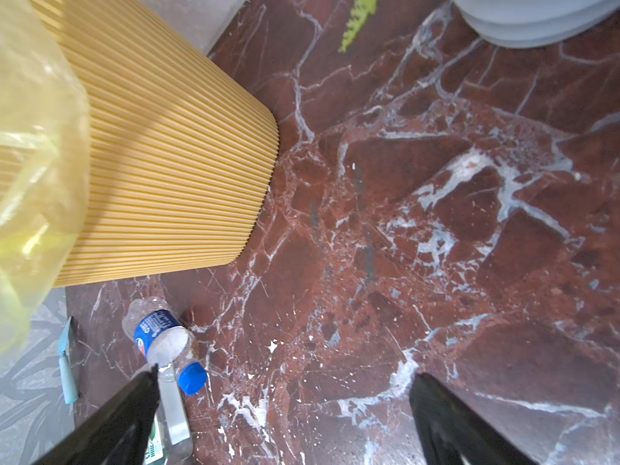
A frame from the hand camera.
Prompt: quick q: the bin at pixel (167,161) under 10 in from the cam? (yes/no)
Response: Yes.

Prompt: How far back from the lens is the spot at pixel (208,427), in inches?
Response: 12.9 in.

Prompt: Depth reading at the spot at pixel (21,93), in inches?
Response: 4.1 in.

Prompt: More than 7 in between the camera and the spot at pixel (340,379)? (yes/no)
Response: Yes.

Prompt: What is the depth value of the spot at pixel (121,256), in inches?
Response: 7.5 in.

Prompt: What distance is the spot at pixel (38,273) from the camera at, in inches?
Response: 5.5 in.

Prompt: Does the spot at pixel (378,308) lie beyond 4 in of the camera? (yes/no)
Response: Yes.

